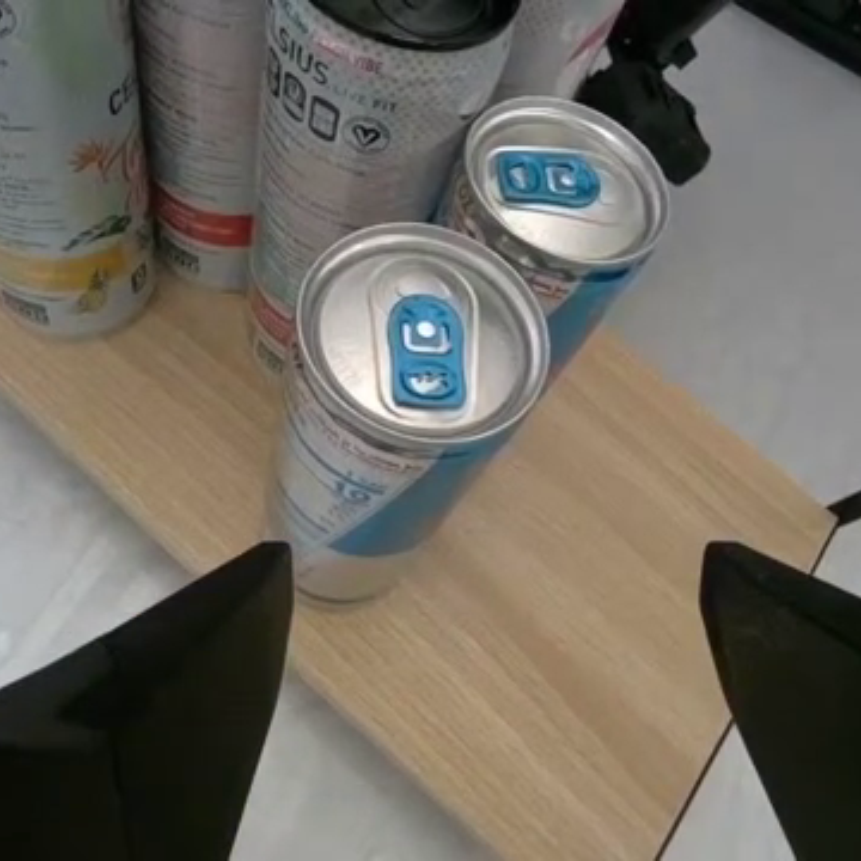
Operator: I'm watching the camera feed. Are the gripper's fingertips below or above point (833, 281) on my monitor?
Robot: below
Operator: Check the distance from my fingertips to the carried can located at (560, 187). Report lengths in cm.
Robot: about 10.7 centimeters
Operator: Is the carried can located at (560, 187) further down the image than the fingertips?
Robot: no
